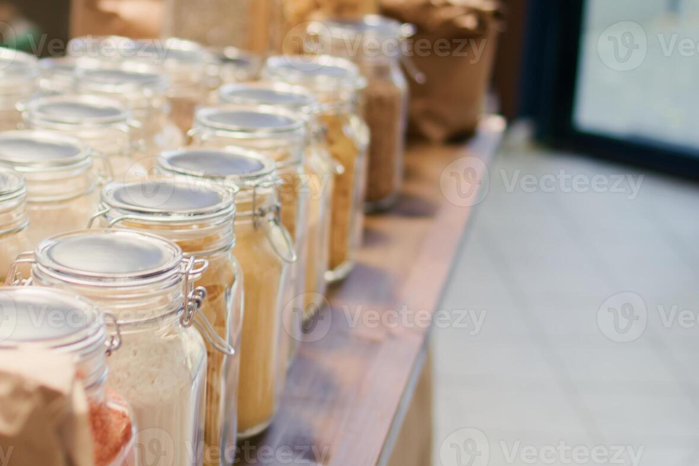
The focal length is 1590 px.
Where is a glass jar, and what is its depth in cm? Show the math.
Pixel: (256, 270)
Endpoints: (232, 148), (269, 424)
Size in the image = sqrt((269 - 232)^2 + (424 - 148)^2) = 278 px
Real size: about 21.2 cm
Distance from the camera = focal length * real size / size in the image = 1590 * 21.2 / 278 = 121.3 cm
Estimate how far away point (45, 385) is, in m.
0.927
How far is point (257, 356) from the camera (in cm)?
121.4
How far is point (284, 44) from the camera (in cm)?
169.1
